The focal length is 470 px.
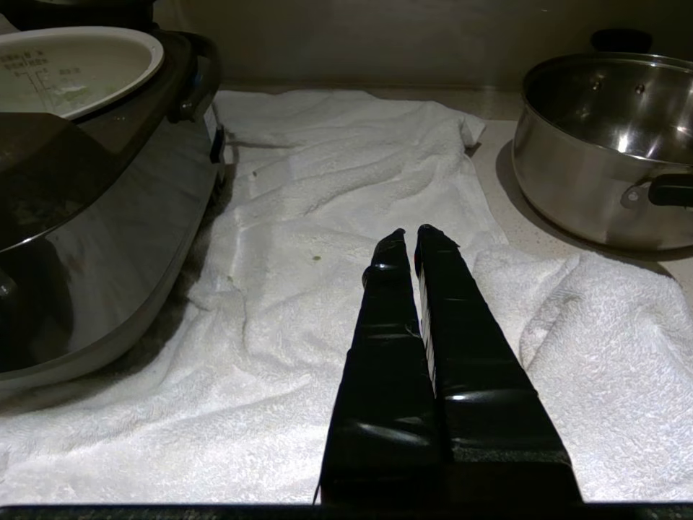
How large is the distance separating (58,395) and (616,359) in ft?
1.244

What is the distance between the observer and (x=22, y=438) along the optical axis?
319 millimetres

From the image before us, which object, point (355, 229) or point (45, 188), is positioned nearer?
point (45, 188)

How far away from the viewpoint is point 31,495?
11.47 inches

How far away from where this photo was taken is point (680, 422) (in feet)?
0.803

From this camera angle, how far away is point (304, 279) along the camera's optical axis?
413 millimetres

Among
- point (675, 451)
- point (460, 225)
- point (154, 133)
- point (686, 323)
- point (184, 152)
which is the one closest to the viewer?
point (675, 451)

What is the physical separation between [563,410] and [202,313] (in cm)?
27.9

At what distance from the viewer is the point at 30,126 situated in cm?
25.1

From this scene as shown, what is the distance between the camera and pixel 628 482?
234mm

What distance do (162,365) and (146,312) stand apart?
5.5 cm

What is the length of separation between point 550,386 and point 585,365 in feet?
0.079

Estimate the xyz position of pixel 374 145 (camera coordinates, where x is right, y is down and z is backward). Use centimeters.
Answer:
(3.5, -13.7, -55.9)

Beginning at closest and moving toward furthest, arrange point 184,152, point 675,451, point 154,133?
point 675,451, point 154,133, point 184,152

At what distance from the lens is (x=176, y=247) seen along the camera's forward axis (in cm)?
36.2

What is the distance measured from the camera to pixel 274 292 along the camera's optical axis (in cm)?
40.2

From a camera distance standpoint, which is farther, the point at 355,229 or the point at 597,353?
the point at 355,229

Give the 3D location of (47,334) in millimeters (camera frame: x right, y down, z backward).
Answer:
(-176, 44, -287)

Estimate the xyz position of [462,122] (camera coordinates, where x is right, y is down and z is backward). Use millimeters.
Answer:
(150, -176, -588)

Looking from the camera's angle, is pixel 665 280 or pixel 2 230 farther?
pixel 665 280

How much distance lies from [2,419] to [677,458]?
426 millimetres

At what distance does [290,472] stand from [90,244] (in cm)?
17.9

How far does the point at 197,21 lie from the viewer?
2.124 ft
